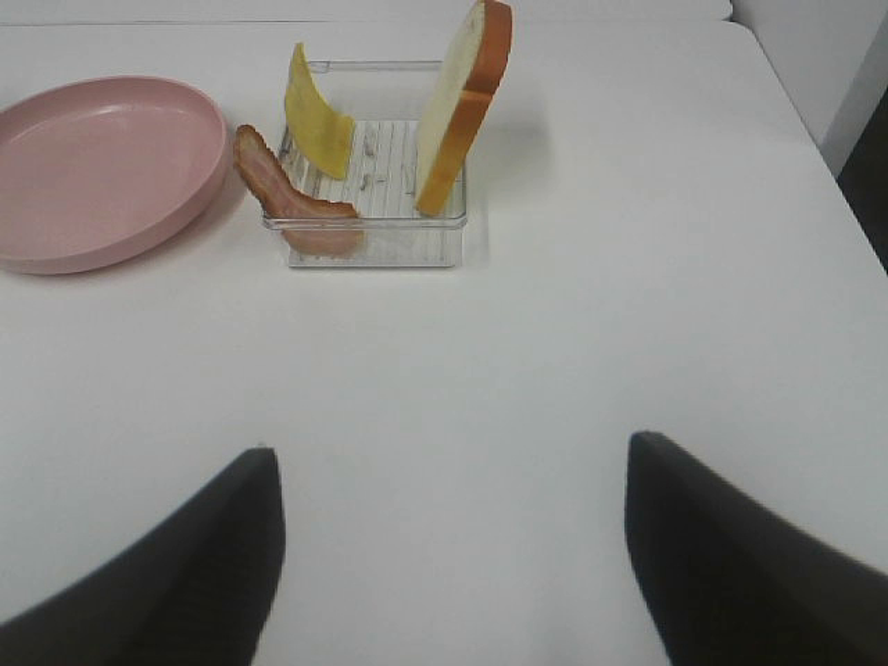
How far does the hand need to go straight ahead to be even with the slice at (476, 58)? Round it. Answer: 32 cm
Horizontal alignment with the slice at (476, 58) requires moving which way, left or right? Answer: right
